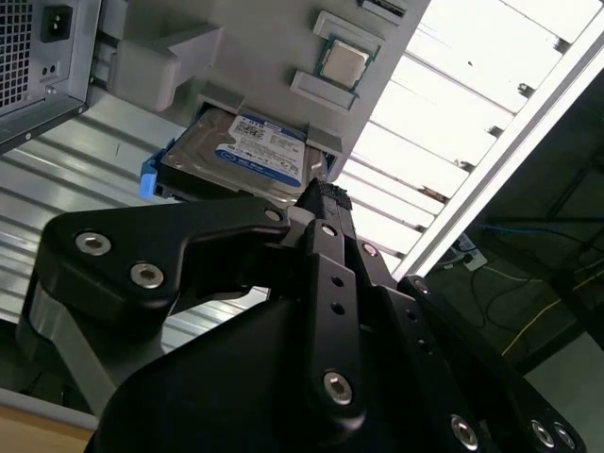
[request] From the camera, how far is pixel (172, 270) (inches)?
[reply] 3.0 in from the camera.
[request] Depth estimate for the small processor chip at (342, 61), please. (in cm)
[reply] Close to 30.0 cm.
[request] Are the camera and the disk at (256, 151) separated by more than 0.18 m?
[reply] Yes
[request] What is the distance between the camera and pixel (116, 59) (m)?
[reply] Its depth is about 0.187 m.
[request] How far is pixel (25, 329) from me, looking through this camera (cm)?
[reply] 7.9 cm or so.
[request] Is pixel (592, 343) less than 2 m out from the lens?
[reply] Yes
